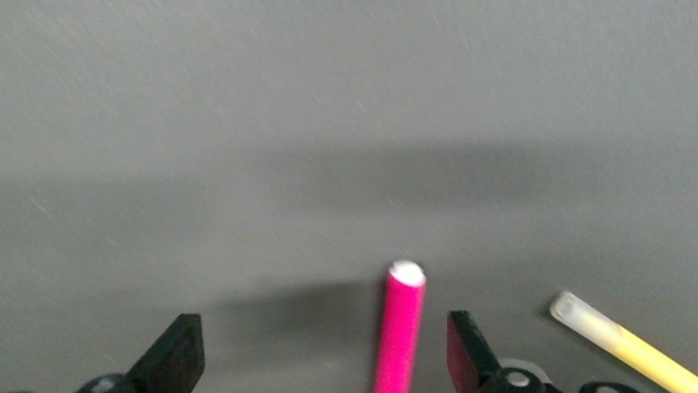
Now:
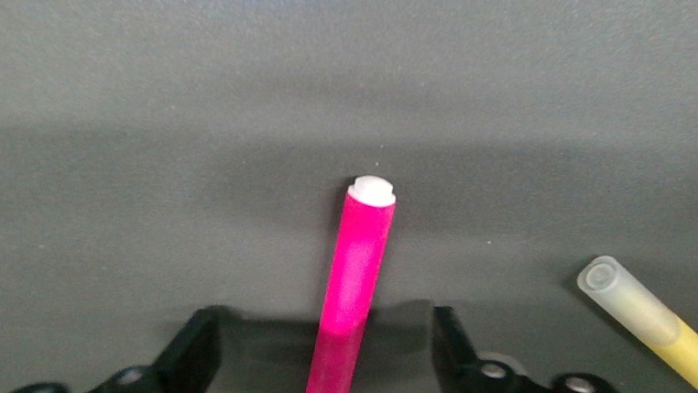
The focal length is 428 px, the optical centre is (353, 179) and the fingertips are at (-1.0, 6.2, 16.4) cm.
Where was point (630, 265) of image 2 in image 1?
[582, 295]
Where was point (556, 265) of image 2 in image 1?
[533, 300]
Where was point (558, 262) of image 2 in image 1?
[534, 297]
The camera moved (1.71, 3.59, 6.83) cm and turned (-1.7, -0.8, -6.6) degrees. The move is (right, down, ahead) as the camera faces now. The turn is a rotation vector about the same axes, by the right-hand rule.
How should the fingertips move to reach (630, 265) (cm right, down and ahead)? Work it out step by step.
In image 1: (582, 295)
Lens distortion: small
Corrected for the turn = (582, 295) rotated by (1.7, 0.8, 6.6) degrees = (574, 308)
Disparity in x = 574 - 630 = -56 px
Pixels from centre = 574 - 353 = 221 px
Depth = (focal length * move right - pixels from centre * move ahead) / disparity = (428 * 1.71 - 221 * 6.83) / (-56) = (731.88 - 1509.43) / (-56) = -777.55 / (-56) = 13.9 cm
Right of the camera = (x - centre x) * depth / focal length = (630 - 353) * 13.9 / 428 = 9.0 cm
Down from the camera = (y - centre y) * depth / focal length = (265 - 179) * 13.9 / 428 = 2.8 cm
Offset = (right, down, depth) - fingertips = (9.0, 2.8, 13.9) - (-1.0, 6.2, 16.4) = (10.0, -3.4, -2.5) cm
Is that point where the fingertips would close? no
